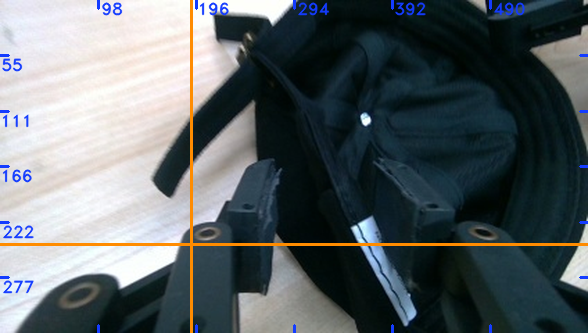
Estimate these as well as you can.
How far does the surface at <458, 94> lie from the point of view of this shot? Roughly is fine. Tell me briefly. It's about 168 mm away.
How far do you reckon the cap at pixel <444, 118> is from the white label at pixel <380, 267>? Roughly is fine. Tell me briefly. My estimate is 115 mm.
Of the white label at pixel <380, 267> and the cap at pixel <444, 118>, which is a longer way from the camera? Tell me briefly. The cap, it's more distant.
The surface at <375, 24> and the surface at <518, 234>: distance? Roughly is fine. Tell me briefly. I get 153 mm.
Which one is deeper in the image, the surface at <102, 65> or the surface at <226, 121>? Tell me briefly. The surface at <102, 65> is deeper.
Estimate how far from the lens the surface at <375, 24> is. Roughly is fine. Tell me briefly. 204 mm, roughly.
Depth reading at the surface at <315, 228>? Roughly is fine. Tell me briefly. It's roughly 132 mm from the lens.
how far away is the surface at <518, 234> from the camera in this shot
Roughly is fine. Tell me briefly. Its depth is about 134 mm.
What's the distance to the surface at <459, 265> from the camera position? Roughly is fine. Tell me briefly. 64 mm from the camera.
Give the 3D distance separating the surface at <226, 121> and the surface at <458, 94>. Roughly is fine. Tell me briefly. roughly 129 mm
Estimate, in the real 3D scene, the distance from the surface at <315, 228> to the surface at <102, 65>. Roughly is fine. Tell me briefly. About 159 mm apart.
